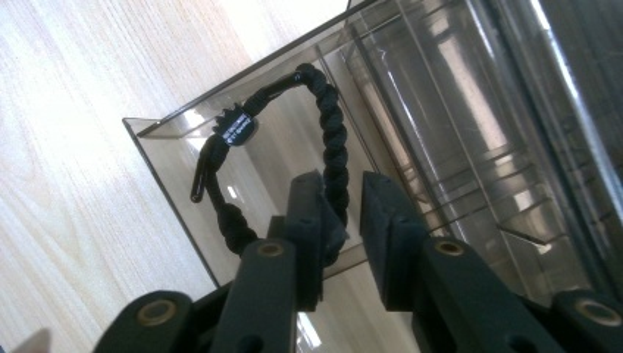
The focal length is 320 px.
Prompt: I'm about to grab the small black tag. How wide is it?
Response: 1.0 cm.

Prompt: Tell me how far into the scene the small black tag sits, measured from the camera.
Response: 9.5 cm.

